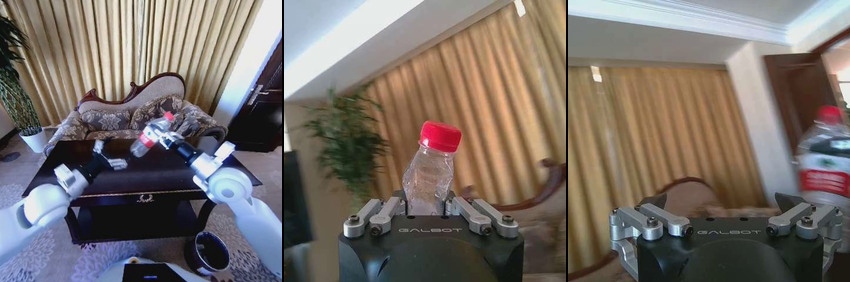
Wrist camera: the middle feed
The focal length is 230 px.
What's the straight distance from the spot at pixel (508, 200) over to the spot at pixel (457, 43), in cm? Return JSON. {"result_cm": 161.6}
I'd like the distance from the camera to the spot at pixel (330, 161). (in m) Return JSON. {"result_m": 2.142}
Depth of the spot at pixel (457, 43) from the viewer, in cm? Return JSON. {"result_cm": 237.5}
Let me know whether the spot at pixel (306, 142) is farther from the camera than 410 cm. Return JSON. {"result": false}
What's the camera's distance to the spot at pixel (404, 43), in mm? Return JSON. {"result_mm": 2162}
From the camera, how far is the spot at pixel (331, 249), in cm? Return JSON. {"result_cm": 261.4}
